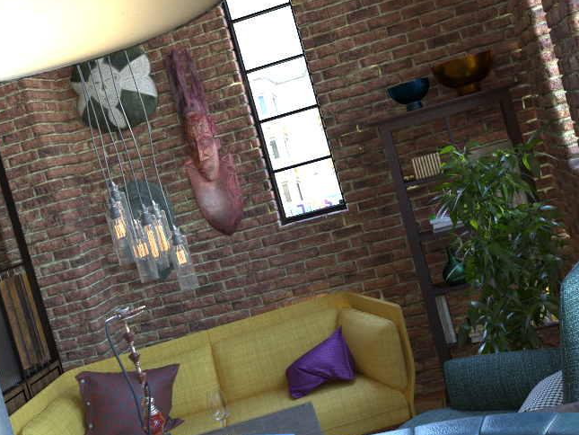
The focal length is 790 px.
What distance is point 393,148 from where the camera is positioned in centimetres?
417

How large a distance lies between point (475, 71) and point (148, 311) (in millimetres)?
2415

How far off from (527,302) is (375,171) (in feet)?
4.11

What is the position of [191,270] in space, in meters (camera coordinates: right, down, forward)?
(-0.40, 0.21, 3.22)

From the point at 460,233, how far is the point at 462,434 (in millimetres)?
2532

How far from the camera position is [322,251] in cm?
466

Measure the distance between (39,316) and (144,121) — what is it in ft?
4.28

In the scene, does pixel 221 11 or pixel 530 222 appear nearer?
pixel 530 222

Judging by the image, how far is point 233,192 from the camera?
4.66 m

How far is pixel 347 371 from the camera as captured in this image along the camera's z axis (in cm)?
415

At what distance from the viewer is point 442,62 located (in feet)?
14.4

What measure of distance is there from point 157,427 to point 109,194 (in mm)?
946

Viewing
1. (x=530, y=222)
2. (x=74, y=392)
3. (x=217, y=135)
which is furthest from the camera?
(x=217, y=135)

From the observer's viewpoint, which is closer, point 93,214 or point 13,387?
point 13,387

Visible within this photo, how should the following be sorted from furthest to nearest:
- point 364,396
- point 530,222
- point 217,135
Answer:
point 217,135 → point 364,396 → point 530,222

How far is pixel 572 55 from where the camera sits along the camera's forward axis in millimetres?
2962

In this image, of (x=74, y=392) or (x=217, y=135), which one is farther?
(x=217, y=135)

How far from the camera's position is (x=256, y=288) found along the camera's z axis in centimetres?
477

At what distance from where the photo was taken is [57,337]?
4.64 m

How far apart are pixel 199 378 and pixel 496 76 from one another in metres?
2.34

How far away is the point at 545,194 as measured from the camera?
441 centimetres

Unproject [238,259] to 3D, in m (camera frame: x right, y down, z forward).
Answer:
(-0.31, 0.25, 4.76)

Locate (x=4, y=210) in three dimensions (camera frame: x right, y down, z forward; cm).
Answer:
(-166, -4, 459)
